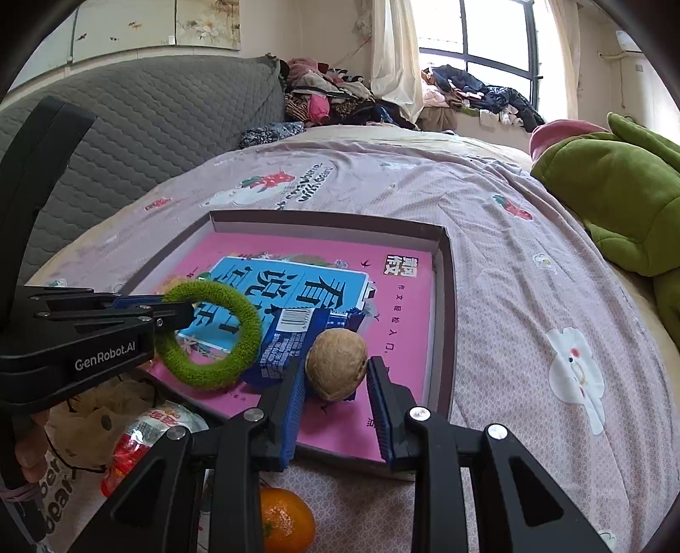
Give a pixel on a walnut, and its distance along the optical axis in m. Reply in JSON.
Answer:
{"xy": [337, 363], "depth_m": 0.106}

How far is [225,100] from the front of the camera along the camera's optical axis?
0.875 metres

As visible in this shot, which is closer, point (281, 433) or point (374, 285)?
point (281, 433)

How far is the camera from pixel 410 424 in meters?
0.071

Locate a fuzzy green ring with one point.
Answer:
[242,340]

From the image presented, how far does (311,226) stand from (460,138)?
48.42 inches

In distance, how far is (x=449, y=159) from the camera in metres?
0.536

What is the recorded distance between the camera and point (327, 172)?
0.464 metres

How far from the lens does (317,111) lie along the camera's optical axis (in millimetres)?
1338

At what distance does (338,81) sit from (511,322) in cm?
217.4

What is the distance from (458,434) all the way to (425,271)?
183mm

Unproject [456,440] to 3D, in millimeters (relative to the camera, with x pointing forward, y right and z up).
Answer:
(65, 36, -43)

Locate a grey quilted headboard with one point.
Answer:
[140, 127]

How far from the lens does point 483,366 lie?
15.7 centimetres

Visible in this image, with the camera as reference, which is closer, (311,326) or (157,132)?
(311,326)

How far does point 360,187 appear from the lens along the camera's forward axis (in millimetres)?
401

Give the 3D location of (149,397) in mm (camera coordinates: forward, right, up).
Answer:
(128, -122, -65)

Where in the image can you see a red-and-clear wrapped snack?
[140, 438]

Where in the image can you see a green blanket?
(616, 199)

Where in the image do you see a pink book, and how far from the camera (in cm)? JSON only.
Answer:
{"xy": [407, 297], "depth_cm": 20.9}

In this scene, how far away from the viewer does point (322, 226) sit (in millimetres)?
282

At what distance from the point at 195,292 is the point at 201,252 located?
0.525 ft

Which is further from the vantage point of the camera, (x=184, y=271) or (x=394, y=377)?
(x=184, y=271)
